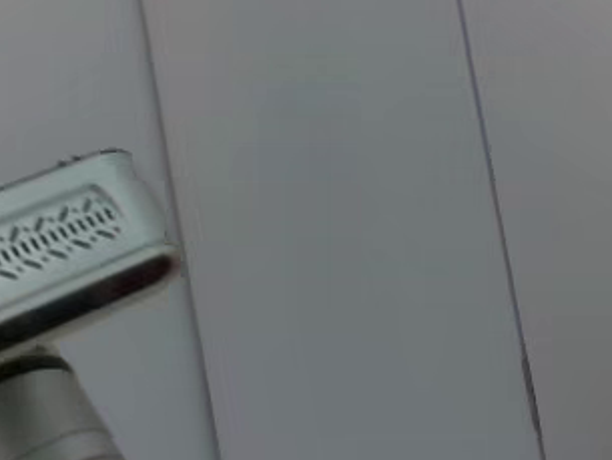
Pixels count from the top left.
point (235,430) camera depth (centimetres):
104.0
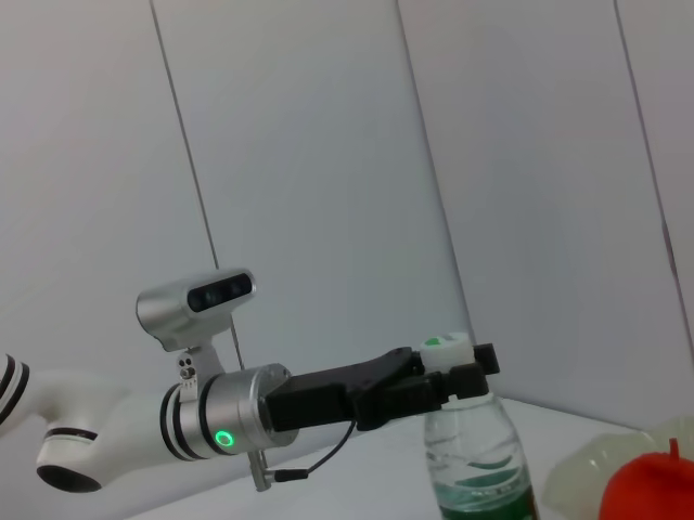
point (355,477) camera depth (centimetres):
74.4
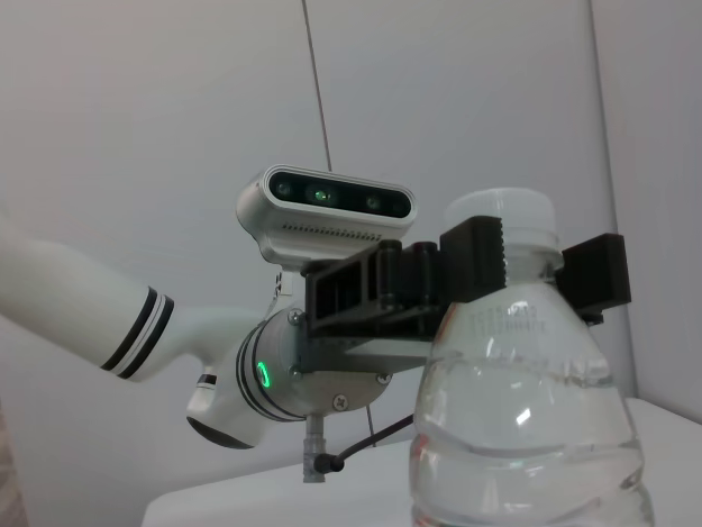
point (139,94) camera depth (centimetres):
74.3
